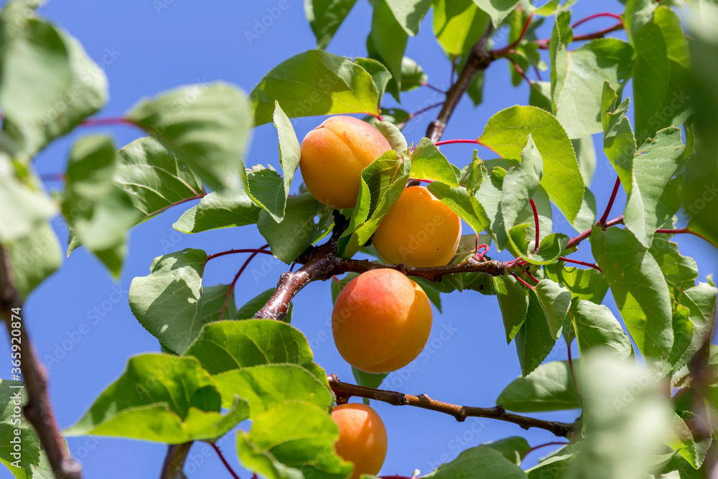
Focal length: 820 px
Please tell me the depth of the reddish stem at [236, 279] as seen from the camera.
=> The camera is separated from the reddish stem at [236, 279] by 47.2 centimeters.
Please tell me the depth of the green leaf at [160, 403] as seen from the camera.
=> The camera is separated from the green leaf at [160, 403] by 29.4 centimeters.
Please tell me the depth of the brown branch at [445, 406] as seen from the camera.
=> The camera is separated from the brown branch at [445, 406] by 41.0 centimeters.
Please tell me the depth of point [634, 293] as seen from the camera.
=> The camera is separated from point [634, 293] by 39.6 centimeters.
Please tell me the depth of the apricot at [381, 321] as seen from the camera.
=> The camera is separated from the apricot at [381, 321] by 40.2 centimeters.
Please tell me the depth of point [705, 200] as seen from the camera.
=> The camera is separated from point [705, 200] by 25.4 centimeters.
